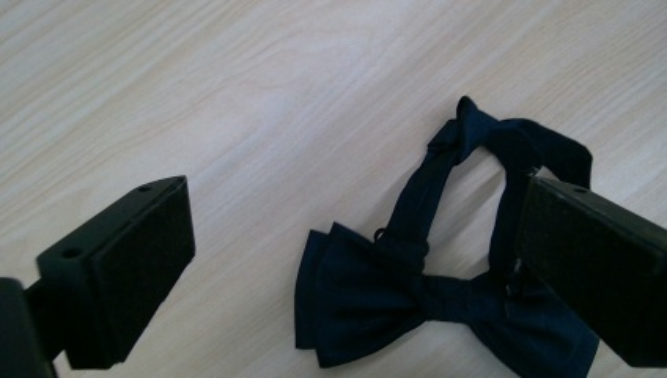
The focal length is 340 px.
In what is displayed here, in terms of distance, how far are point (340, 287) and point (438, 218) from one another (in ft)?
0.168

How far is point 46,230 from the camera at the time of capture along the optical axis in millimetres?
163

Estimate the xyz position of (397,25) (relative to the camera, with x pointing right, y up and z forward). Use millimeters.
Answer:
(30, 77, 160)

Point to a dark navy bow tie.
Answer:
(378,307)

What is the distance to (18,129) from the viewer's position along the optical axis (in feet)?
0.563

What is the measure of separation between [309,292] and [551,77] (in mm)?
142

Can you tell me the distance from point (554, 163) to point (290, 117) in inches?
4.41

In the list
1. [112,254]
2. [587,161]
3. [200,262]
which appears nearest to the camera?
[112,254]

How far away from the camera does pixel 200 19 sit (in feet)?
0.559

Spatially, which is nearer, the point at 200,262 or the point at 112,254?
the point at 112,254

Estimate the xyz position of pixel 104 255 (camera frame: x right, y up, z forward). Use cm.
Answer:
(-4.1, -1.2, 6.1)

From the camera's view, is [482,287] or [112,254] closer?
[112,254]

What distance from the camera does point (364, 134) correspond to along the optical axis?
0.155 m

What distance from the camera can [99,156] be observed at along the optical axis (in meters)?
0.166

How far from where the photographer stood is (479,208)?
0.147 metres

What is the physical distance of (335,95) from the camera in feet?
0.521

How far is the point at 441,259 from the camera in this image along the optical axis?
145 mm

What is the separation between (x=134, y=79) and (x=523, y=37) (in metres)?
0.187
